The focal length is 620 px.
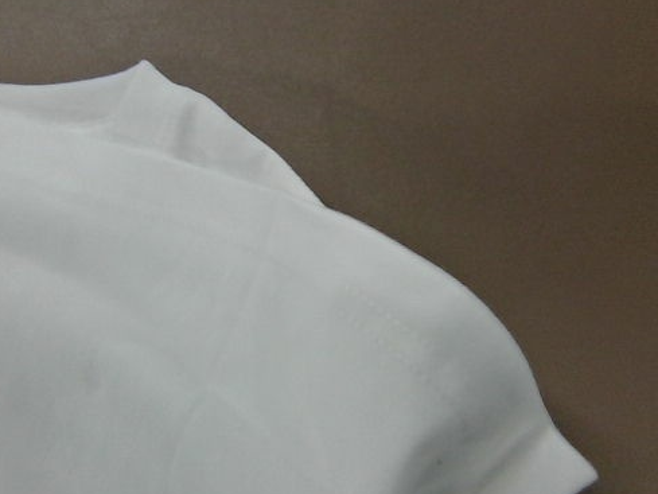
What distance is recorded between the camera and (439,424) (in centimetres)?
16.1

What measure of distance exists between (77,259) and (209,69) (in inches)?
3.44

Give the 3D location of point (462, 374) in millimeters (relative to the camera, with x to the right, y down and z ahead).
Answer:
(35, 33, 164)

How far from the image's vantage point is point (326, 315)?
182mm

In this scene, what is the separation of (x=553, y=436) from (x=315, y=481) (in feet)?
0.22

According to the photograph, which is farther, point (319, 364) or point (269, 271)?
point (269, 271)

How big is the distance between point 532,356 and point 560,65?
0.10m

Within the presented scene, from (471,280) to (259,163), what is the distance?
8.7cm

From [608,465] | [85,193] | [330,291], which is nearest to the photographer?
[330,291]

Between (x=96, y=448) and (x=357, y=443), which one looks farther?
(x=96, y=448)

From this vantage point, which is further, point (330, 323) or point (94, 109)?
point (94, 109)

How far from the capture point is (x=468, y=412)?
16.4 centimetres

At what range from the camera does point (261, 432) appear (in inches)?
7.95

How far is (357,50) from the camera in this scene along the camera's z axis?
0.762 ft

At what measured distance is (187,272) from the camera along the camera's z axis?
0.22 m

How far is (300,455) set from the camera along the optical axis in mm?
184

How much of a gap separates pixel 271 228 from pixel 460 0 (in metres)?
0.11

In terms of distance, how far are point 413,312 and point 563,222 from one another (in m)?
0.08

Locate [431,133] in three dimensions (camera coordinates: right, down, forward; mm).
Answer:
(37, -41, 226)

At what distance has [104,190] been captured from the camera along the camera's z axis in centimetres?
22.8

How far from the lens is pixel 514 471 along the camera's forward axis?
6.70 inches

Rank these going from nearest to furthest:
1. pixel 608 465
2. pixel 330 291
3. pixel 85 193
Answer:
pixel 330 291 < pixel 608 465 < pixel 85 193

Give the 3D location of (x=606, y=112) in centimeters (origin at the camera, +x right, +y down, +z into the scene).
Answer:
(9.7, -4.7, 21.9)
